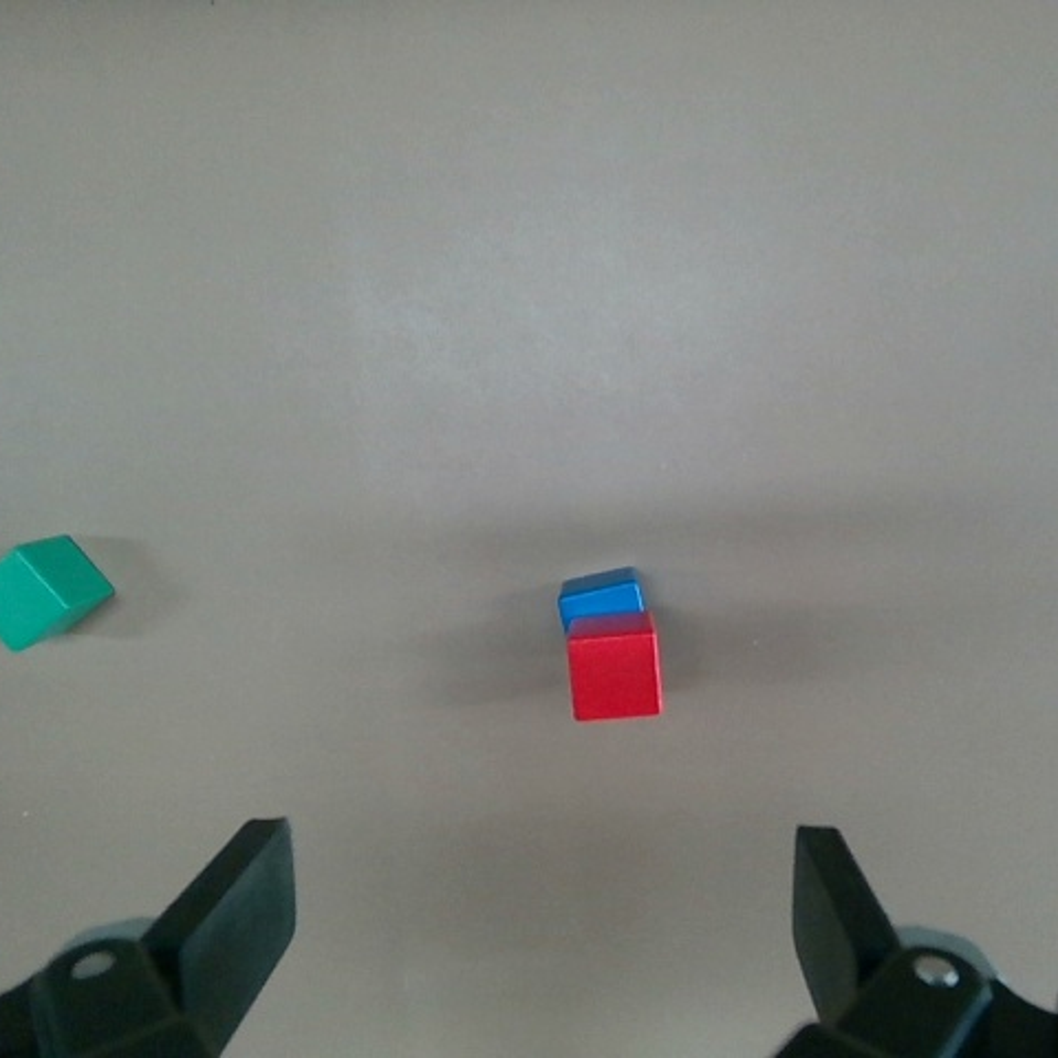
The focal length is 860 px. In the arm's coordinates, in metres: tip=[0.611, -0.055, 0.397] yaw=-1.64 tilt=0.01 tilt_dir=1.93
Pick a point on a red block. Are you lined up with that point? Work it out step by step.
Red block: pixel (611, 668)
Going straight down, the gripper lands at: (591, 550)
Error right in the image ≈ 0.013 m
Error up in the image ≈ -0.052 m
Image right, in the arm's axes = (cos(yaw), sin(yaw)) = (cos(-1.64), sin(-1.64)) = (-0.069, -0.998)
Image up, in the arm's axes = (-sin(yaw), cos(yaw)) = (0.998, -0.069)
Move = error right × image right + error up × image up = 0.013 × (-0.069, -0.998) + (-0.052) × (0.998, -0.069) = (-0.053, -0.009) m
Goal = tip + move = (0.611, -0.055) + (-0.053, -0.009) = (0.558, -0.064) m
Length of the move = √((-0.053)² + (-0.009)²) = 0.054 m
Lined up (within 0.02 m)? 0.054 ≥ 0.02, so no
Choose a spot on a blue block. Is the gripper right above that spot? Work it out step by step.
Blue block: pixel (602, 598)
Going straight down, the gripper lands at: (591, 550)
Error right in the image ≈ 0.008 m
Error up in the image ≈ -0.024 m
Image right, in the arm's axes = (cos(yaw), sin(yaw)) = (cos(-1.64), sin(-1.64)) = (-0.069, -0.998)
Image up, in the arm's axes = (-sin(yaw), cos(yaw)) = (0.998, -0.069)
Move = error right × image right + error up × image up = 0.008 × (-0.069, -0.998) + (-0.024) × (0.998, -0.069) = (-0.025, -0.006) m
Goal = tip + move = (0.611, -0.055) + (-0.025, -0.006) = (0.586, -0.061) m
Length of the move = √((-0.025)² + (-0.006)²) = 0.026 m
Lined up (within 0.02 m)? 0.026 ≥ 0.02, so no
